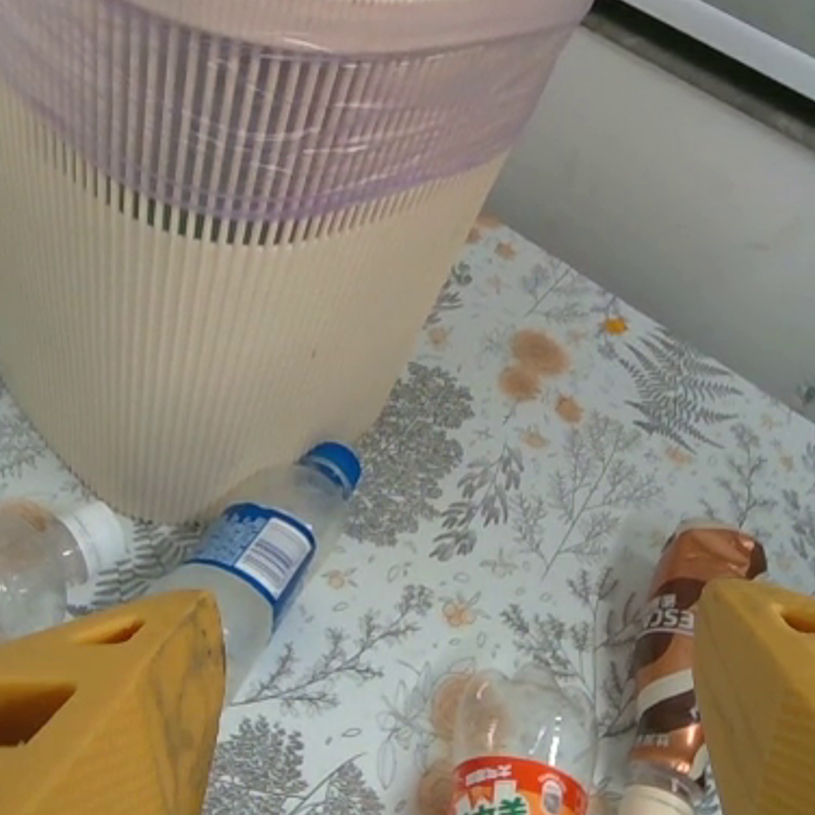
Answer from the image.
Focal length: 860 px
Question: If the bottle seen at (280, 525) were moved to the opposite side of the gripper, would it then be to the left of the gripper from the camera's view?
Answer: no

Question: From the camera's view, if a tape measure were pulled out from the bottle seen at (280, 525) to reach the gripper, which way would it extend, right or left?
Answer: right

